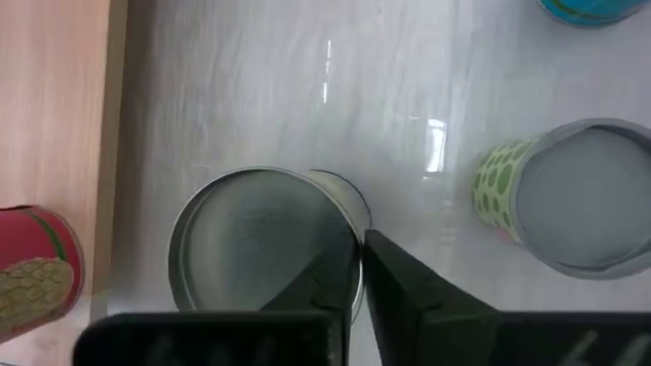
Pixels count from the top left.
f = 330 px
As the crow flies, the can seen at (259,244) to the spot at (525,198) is 104 millimeters.
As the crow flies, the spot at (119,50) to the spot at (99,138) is 50 millimeters.
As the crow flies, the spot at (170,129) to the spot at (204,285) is 132 millimeters.
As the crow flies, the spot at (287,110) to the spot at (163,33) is 94 millimeters.
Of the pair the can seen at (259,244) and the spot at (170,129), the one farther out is the spot at (170,129).
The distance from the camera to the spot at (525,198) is 130 millimeters.
